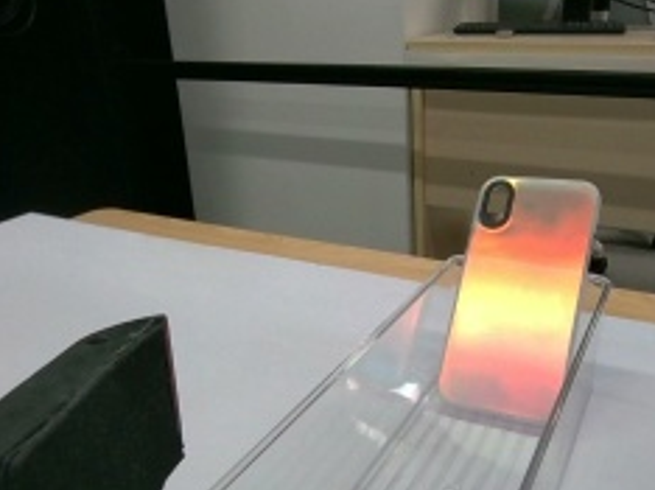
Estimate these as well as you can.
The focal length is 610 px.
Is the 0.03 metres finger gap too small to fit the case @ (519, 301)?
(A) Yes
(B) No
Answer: (A) Yes
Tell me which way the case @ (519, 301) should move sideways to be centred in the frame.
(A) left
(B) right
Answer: (A) left
